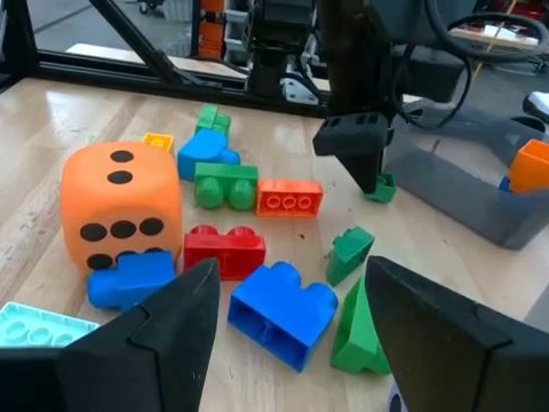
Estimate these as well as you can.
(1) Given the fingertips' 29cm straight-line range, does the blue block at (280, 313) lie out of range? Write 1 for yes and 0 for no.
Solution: 0
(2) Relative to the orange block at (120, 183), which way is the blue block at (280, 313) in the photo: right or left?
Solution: right
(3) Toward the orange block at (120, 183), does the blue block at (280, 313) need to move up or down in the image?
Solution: up
